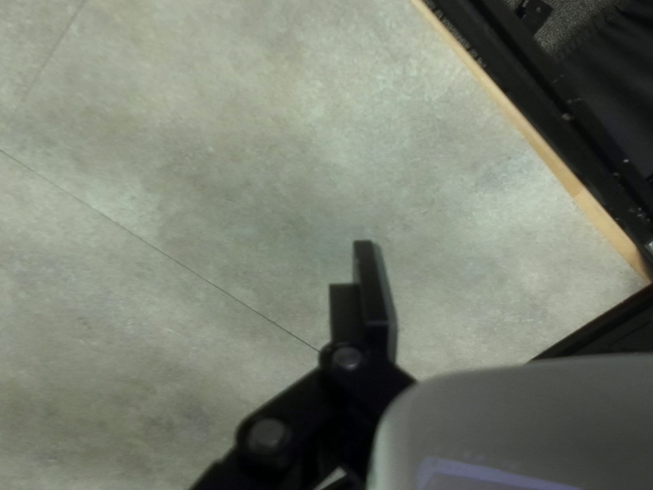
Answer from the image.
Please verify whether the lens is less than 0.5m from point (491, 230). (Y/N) Y
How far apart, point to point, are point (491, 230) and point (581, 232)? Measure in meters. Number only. 0.046
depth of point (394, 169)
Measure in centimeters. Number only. 24.1
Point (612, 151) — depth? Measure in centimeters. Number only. 24.1
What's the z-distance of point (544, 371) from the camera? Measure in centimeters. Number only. 8.0
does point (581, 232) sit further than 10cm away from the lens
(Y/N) Y
